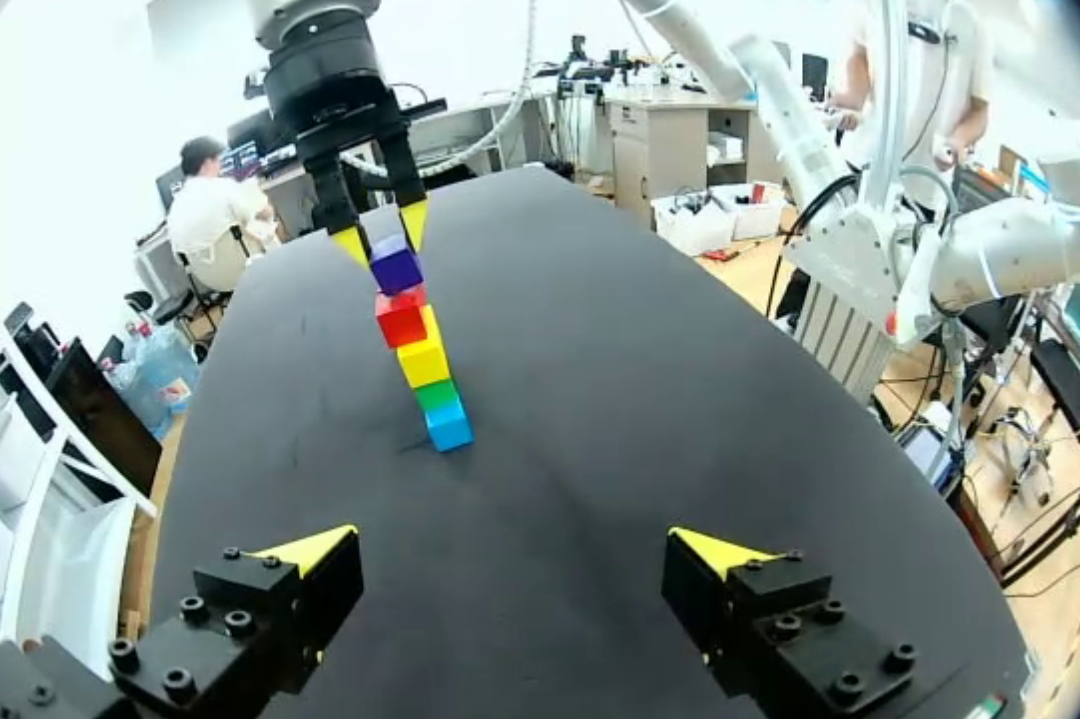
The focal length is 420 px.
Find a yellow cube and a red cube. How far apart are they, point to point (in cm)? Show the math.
Yellow cube: pixel (422, 360), depth ~ 29.4 cm
Red cube: pixel (400, 316), depth ~ 28.3 cm
Offset in the image plane ~ 3.3 cm
Depth offset = 29.4 - 28.3 = 1.1 cm
Straight-line distance = sqrt(offset in the image plane**2 + depth offset**2) = sqrt(3.3**2 + 1.1**2) = 3.5 cm
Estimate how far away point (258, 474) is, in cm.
34.3
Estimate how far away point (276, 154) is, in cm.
208.9
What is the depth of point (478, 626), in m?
0.23
